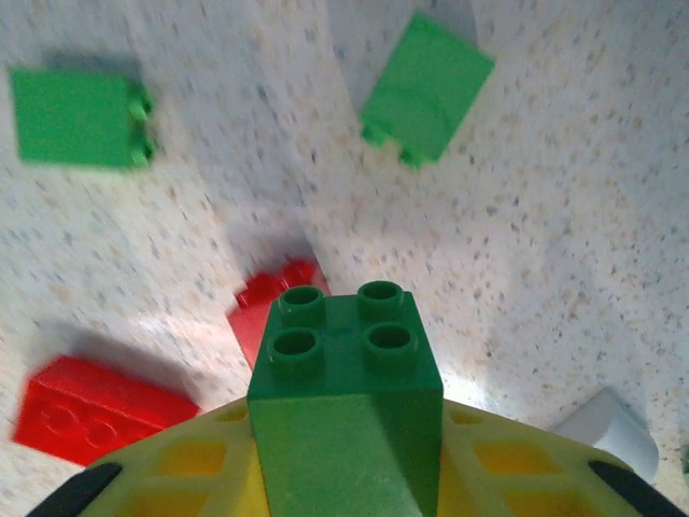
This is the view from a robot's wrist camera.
[request] If the aim is to nudge the red lego @ <84, 409> so it ends up nearer the green brick @ <346, 395>, should the gripper contact the red lego @ <84, 409> on its right or left side from the camera's perspective?
[reply] left
[request] Is the x-value of the red lego @ <84, 409> larger than that of the green lego @ <434, 75> in the image?
[reply] no
[request] After rotating the image 180 degrees, would the green lego @ <434, 75> be shown higher than the green brick @ <346, 395>?
[reply] no
